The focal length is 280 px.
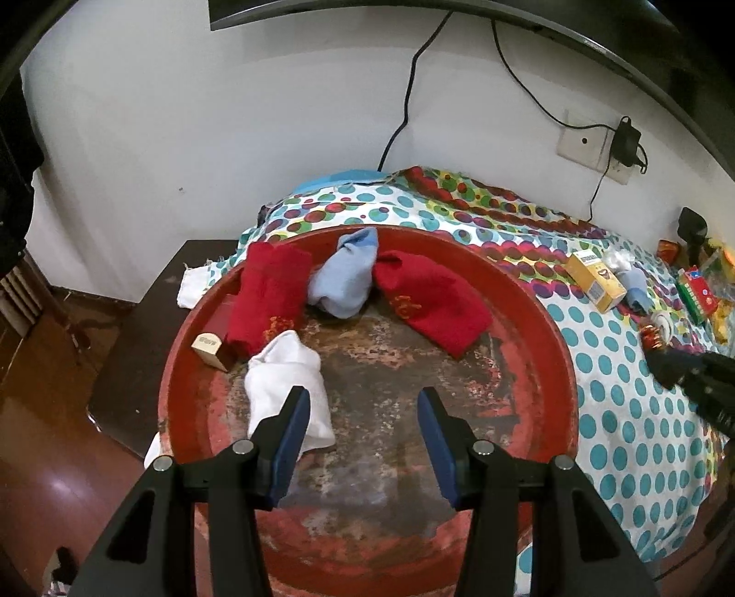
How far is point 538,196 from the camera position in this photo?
0.39 meters

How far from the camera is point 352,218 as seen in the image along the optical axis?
1.065 feet

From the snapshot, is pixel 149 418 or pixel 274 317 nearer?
pixel 274 317

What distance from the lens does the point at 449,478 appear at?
0.07 m

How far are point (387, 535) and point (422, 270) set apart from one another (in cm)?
19.6

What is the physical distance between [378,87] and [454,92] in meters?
0.11

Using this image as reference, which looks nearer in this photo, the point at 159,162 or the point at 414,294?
the point at 414,294

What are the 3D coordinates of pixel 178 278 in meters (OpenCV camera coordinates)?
(-0.395, -0.084, 0.508)

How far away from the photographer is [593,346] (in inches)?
9.07

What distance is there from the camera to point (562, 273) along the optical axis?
0.982 ft

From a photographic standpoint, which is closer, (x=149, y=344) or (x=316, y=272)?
(x=316, y=272)

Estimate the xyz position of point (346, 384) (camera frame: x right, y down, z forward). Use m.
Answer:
(-0.013, 0.052, 0.215)

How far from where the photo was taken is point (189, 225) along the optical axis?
57.3 centimetres

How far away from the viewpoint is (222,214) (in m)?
0.54

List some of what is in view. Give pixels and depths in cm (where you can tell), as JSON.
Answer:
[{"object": "red tray", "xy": [558, 368], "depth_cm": 18.7}, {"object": "floor", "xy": [55, 487]}]

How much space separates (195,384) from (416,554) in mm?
212

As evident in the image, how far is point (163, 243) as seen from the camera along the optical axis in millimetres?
635

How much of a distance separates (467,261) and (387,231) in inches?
3.50
